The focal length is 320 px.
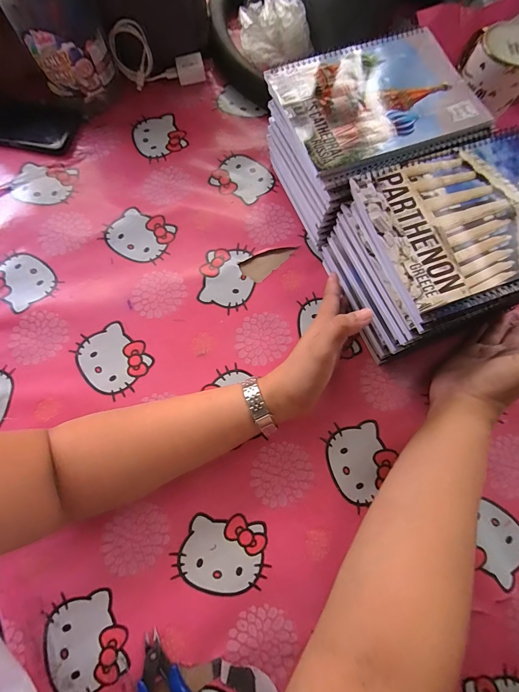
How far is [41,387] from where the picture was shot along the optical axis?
365 millimetres

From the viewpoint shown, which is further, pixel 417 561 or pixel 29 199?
pixel 29 199

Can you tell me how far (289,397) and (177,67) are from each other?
52.1cm

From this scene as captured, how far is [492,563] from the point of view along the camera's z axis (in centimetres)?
32.0

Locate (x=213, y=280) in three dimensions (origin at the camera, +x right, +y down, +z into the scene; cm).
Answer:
(-5.7, -8.2, 40.6)

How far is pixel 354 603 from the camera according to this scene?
241mm

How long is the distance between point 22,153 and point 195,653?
2.095 feet

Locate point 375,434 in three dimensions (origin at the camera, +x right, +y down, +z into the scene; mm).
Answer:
(130, 98, 360)

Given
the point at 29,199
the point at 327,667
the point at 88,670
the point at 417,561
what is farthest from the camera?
the point at 29,199

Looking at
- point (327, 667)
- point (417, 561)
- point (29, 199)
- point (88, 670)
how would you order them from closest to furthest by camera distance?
point (327, 667) → point (417, 561) → point (88, 670) → point (29, 199)

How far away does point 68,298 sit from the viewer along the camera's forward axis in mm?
399

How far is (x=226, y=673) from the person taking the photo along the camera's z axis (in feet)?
0.975

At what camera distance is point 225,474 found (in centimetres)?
34.8

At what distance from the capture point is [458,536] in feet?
0.804

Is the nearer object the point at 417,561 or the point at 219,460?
the point at 417,561

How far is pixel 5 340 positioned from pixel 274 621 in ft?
1.379

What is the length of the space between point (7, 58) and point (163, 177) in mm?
271

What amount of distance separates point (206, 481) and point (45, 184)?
442 mm

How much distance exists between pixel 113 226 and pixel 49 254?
0.291ft

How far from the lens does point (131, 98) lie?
483 millimetres

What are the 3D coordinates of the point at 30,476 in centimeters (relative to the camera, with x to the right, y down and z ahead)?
(-18.3, 10.4, 25.8)

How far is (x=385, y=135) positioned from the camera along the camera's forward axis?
1.074 feet
